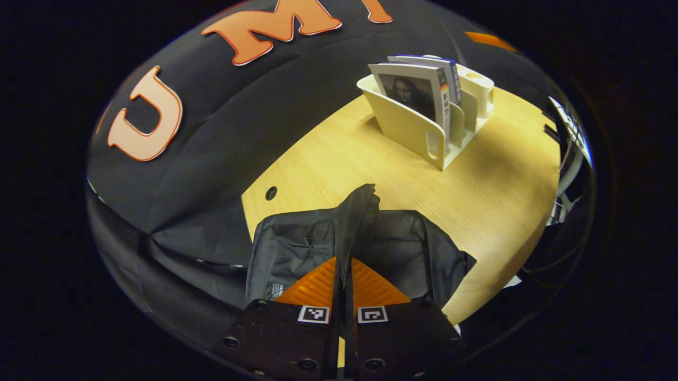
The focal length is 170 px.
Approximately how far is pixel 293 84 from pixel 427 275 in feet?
2.135

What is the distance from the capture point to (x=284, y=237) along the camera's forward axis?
371mm

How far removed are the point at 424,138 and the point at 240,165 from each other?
22.64 inches

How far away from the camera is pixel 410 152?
1.281ft

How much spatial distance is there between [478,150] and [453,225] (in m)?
0.237

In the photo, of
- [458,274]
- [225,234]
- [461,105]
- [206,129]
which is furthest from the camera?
[225,234]

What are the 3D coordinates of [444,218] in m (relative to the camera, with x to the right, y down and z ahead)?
(0.215, 0.055, 0.292)

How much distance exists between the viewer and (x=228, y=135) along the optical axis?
16.37 inches

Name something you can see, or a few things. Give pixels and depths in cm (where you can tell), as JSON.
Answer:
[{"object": "bookshelf", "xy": [418, 127], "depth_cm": 27.7}, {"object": "wooden table", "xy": [492, 211]}, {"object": "schoolbag", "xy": [402, 248], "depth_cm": 28.1}]

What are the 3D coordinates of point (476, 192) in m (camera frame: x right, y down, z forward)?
(0.300, -0.005, 0.277)

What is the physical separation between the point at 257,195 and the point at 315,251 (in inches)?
14.48

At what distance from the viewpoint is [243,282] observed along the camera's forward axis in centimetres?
52.4

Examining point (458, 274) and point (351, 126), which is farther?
point (351, 126)

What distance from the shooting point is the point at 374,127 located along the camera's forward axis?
0.478 meters

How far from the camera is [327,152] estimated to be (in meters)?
0.510

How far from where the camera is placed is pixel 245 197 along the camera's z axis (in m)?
0.604

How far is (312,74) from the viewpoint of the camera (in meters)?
0.411
